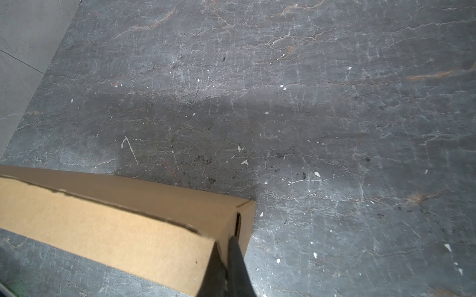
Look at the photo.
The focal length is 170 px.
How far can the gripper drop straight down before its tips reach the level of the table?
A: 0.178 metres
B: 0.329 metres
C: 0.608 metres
A: 0.178 metres
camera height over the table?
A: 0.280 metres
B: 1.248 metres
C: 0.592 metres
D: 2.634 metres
A: 0.280 metres
